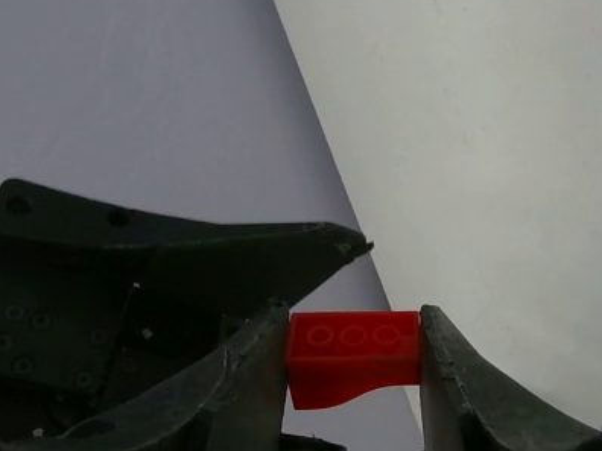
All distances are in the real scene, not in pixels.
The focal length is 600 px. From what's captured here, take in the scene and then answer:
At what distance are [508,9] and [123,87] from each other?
0.466m

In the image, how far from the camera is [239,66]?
0.723 m

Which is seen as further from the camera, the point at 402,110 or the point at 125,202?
the point at 125,202

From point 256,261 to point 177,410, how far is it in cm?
9.6

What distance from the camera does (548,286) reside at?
431 millimetres

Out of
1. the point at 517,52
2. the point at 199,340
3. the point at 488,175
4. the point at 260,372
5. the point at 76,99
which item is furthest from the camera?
the point at 76,99

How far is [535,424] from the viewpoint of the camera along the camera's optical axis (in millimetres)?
71

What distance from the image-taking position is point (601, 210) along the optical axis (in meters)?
0.345

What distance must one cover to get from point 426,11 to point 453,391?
38.4 centimetres

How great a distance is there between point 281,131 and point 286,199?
0.085 m

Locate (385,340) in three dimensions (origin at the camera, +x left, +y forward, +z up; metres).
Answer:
(-0.020, 0.137, -0.027)

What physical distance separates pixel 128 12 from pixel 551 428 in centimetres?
69.2

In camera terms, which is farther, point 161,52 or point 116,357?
point 161,52

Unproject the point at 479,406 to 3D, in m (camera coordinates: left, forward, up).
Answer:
(-0.025, 0.080, -0.025)

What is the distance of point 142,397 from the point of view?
0.092 m

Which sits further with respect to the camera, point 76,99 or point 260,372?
point 76,99

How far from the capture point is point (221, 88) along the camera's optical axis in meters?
0.720

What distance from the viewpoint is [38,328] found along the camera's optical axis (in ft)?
0.637

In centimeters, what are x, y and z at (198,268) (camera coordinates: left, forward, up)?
(3.1, 18.7, -1.3)

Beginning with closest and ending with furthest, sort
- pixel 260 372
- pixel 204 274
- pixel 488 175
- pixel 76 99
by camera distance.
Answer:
1. pixel 260 372
2. pixel 204 274
3. pixel 488 175
4. pixel 76 99

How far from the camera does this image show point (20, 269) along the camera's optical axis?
0.655 ft

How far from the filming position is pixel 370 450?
0.876 m

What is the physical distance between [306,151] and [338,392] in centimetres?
63.7
